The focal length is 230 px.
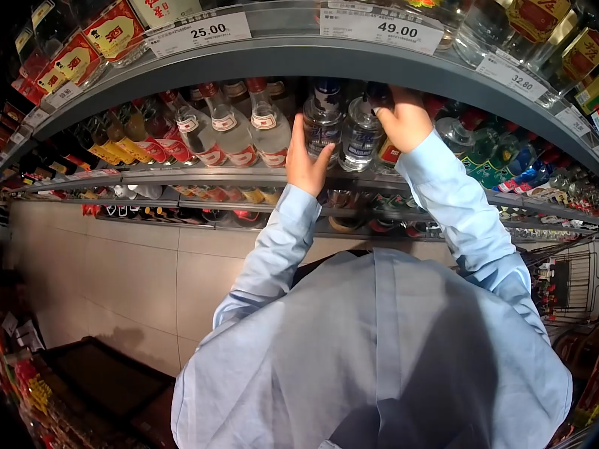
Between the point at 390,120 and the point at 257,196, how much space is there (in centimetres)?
57.7

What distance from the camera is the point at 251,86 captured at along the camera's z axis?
26.9 cm

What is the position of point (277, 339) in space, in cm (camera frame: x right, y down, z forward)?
(-2.1, 10.6, 19.3)

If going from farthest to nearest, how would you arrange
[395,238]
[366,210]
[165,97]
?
[395,238] → [366,210] → [165,97]

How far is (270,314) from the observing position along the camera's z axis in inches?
8.48

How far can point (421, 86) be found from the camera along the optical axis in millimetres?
211

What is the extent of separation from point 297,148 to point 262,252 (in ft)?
0.57

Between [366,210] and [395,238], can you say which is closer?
[366,210]

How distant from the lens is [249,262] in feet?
1.21

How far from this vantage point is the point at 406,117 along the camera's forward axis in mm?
228

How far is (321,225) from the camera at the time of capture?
1.24 m

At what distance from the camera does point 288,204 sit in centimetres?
35.7

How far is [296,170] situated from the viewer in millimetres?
352

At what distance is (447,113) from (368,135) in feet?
0.58

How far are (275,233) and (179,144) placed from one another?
11.22 inches

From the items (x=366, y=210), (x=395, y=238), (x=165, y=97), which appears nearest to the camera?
(x=165, y=97)

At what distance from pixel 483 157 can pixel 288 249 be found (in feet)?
1.35

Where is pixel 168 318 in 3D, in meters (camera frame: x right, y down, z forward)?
(-0.900, 0.641, 1.302)

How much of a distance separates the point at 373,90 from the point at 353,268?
235 mm

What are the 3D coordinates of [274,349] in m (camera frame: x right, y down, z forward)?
(-0.023, 0.112, 0.184)

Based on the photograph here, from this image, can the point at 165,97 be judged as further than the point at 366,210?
No

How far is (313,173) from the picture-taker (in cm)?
35.3
